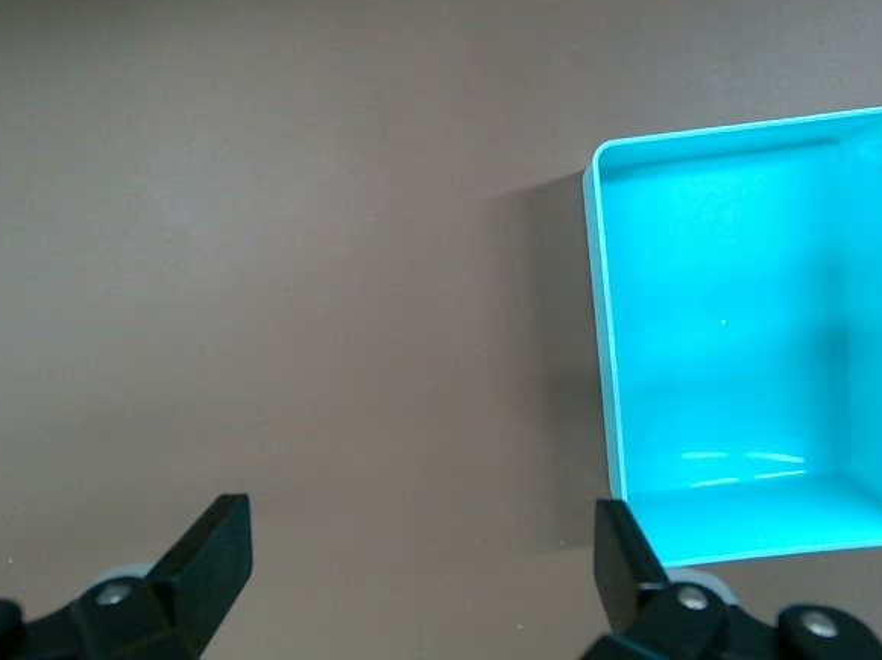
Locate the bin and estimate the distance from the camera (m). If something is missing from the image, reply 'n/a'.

609,387, 0.464 m

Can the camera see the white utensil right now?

no

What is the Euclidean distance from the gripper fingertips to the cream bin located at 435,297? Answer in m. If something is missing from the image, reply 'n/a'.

n/a

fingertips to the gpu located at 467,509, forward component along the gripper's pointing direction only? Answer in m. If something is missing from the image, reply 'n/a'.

n/a

